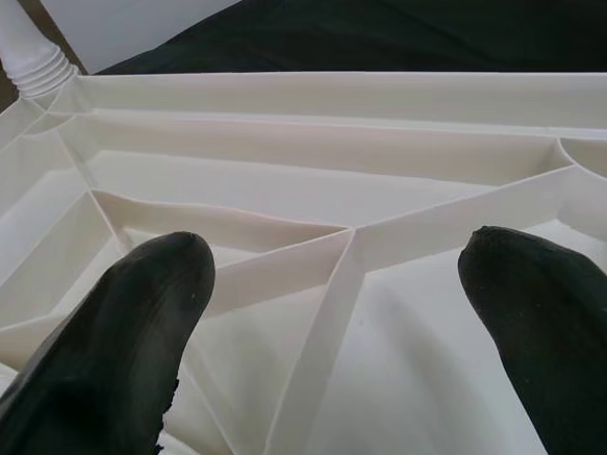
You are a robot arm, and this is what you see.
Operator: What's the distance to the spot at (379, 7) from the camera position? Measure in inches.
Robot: 15.1
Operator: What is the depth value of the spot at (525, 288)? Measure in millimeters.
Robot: 77
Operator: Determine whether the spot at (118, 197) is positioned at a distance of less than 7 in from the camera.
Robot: No
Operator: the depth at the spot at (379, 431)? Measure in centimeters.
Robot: 14.0
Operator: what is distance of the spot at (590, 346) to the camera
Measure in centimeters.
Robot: 6.2
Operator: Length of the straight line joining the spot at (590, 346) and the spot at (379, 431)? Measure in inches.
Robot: 3.7
